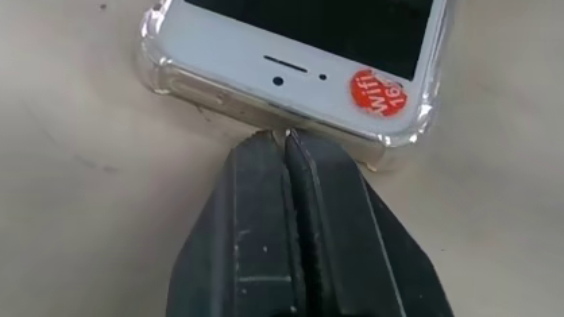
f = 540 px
Measured point to point, the round red sticker at (381, 97) and the white smartphone at (304, 16) are 1 inch apart.
